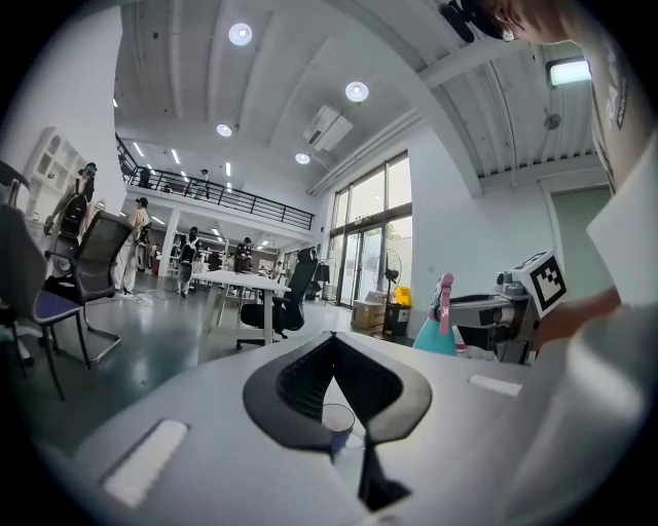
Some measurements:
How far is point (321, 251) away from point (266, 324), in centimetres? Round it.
Around 459 cm
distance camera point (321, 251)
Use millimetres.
Around 5434 mm
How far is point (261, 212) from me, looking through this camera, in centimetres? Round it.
Around 521 cm
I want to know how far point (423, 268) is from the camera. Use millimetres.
Around 2445 mm
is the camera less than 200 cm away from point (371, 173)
No
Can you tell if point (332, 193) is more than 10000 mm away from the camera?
No
